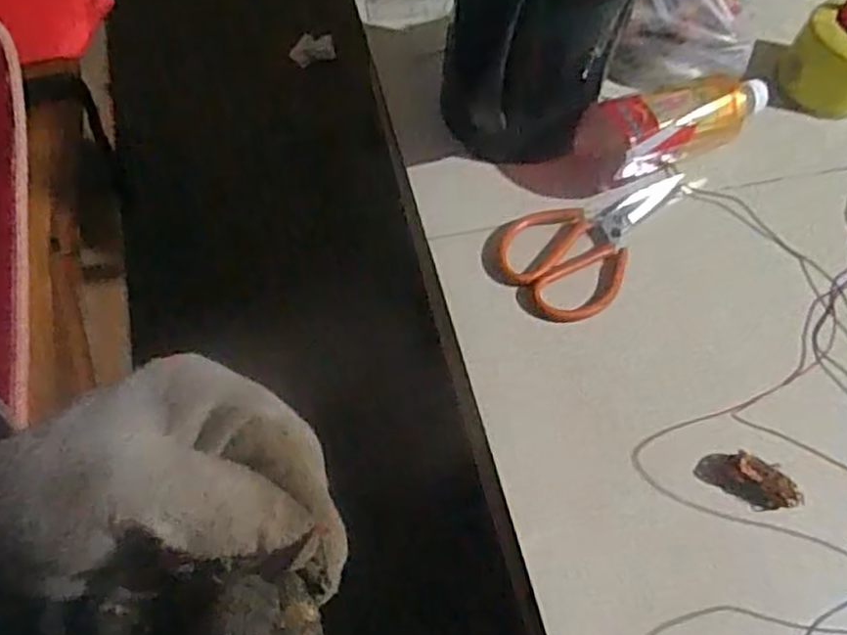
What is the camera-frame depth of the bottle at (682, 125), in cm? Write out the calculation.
Edges: (571, 154), (768, 93)
Physical size across the view ≈ 18.5 cm
Apparent size = √((768 - 571)² + (154 - 93)²) = 206 px
Focal length ≈ 730 px
Distance = focal length · physical size / apparent size = 730 · 18.5 / 206 = 65.6 cm
